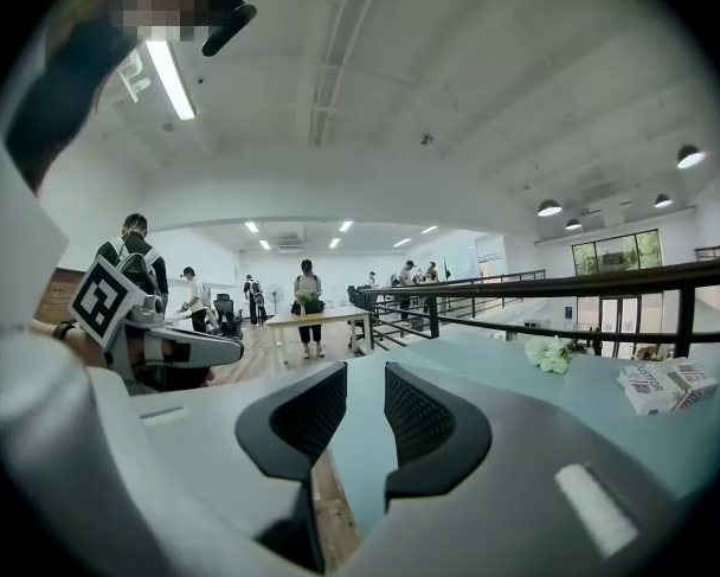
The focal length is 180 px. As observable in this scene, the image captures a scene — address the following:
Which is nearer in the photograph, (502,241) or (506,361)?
(506,361)

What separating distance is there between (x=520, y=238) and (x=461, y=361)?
214.89 inches

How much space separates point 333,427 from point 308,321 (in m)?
1.83

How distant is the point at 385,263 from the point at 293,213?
12.146 ft

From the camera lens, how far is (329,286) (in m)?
5.47

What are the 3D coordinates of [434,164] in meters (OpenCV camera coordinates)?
(1.399, -2.329, 2.741)

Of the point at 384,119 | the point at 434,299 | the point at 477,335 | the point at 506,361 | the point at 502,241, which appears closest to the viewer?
the point at 506,361

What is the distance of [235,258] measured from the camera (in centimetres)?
501.2

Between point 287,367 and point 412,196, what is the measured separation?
3.35 metres

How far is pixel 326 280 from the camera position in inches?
215.93

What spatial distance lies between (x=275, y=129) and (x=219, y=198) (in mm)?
1251

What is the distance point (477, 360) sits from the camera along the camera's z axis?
552 mm

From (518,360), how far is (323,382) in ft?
2.31

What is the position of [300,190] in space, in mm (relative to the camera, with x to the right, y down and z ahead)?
(-864, -1389, 2251)

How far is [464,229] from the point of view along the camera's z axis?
337.0 centimetres

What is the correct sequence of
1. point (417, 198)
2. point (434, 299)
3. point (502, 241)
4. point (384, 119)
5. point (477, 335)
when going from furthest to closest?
point (502, 241)
point (417, 198)
point (384, 119)
point (434, 299)
point (477, 335)

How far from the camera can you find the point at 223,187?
1931 mm

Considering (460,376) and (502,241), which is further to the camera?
(502,241)

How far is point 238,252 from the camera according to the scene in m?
4.95

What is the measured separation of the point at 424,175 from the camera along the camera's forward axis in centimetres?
275.5

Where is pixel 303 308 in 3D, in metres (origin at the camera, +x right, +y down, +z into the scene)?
(-0.677, 0.247, 2.099)

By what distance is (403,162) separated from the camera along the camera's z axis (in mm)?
2611

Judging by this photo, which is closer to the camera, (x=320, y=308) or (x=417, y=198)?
(x=320, y=308)
